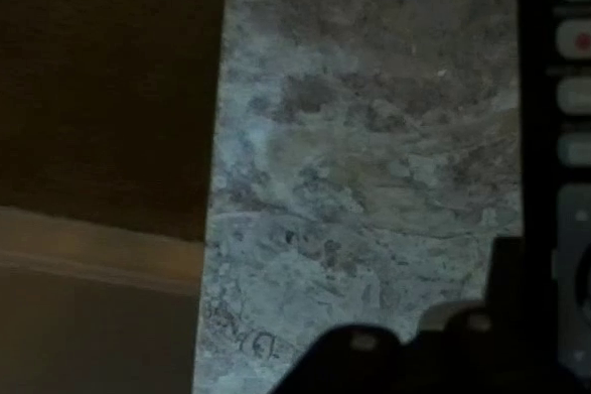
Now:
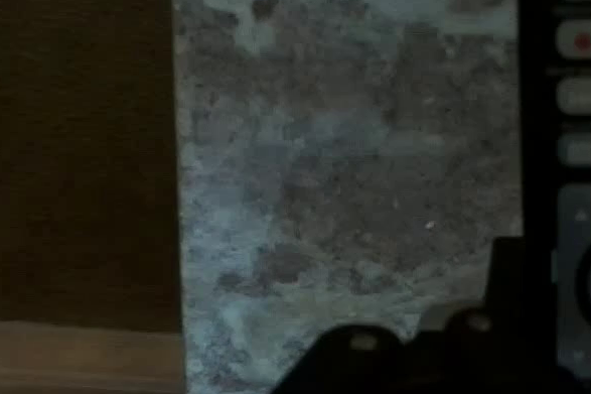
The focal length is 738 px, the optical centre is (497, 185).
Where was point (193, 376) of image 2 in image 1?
[217, 192]
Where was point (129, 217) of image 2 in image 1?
[127, 115]
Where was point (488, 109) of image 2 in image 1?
out of view
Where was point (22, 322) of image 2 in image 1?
[13, 208]
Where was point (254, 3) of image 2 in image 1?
out of view
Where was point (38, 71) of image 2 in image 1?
out of view
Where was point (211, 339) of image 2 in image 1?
[237, 158]
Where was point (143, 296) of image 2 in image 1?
[134, 195]
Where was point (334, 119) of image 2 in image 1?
out of view
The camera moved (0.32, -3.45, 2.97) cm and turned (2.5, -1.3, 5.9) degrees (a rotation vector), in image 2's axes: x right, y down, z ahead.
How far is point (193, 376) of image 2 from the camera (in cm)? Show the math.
In image 1: (217, 192)
Lens distortion: small
With the camera's turn undone = (217, 192) rotated by (-2.5, 1.3, -5.9) degrees = (239, 252)
Disparity in y = 252 - 376 = -124 px
Pixels from centre = 252 - 185 = 67 px
Depth = (focal length * move down - pixels from centre * move ahead) / disparity = (738 * (-3.45) - 67 * 2.97) / (-124) = (-2546.1 - 198.99) / (-124) = -2745.09 / (-124) = 22.1 cm
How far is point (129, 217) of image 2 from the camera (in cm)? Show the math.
In image 1: (127, 115)
Lens distortion: small
With the camera's turn undone = (127, 115) rotated by (-2.5, 1.3, -5.9) degrees = (145, 185)
Disparity in y = 185 - 217 = -32 px
Pixels from centre = 185 - 185 = 0 px
Depth = (focal length * move down - pixels from centre * move ahead) / disparity = (738 * (-3.45) - 0 * 2.97) / (-32) = (-2546.1 - 0) / (-32) = -2546.1 / (-32) = 79.6 cm
